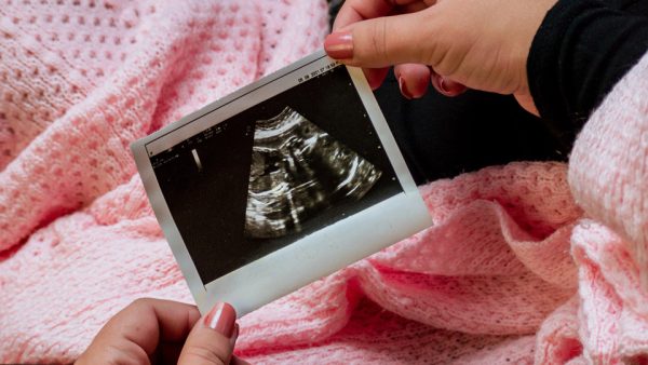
Question: Which has the larger distance to the camera, the spot at pixel [120, 42] or the ultrasound photo at [274, 173]? Return JSON.
Answer: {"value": "spot at pixel [120, 42]"}

Question: Can you tell how far the spot at pixel [66, 240] is from the camera, in cm? Return JSON.
Answer: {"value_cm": 45.7}

Question: Where along the depth axis is the spot at pixel [223, 194], counting from the camera, in cm? Return JSON.
Answer: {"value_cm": 40.3}

Question: Estimate the distance from the camera to the spot at pixel [510, 272]. Give it in cm. Return JSON.
Answer: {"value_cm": 43.0}

